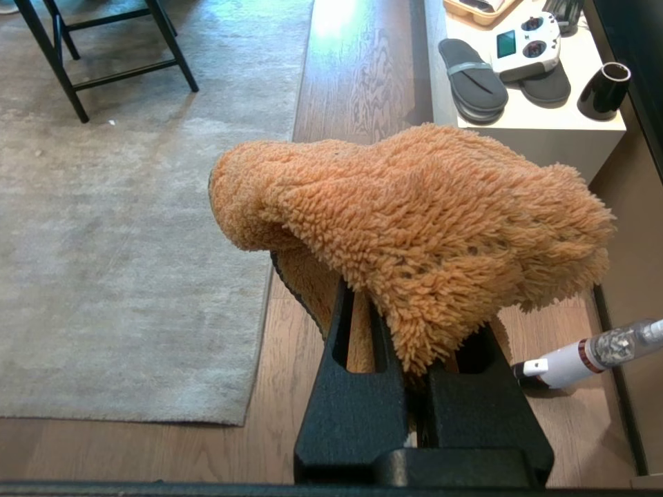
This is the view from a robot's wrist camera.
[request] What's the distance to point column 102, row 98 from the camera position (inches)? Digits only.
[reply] 66.2
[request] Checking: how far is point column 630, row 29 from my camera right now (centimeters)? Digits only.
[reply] 104.2
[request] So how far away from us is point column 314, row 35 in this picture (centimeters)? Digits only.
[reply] 183.3
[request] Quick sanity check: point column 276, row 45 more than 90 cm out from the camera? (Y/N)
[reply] Y
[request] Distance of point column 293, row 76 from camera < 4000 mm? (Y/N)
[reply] Y
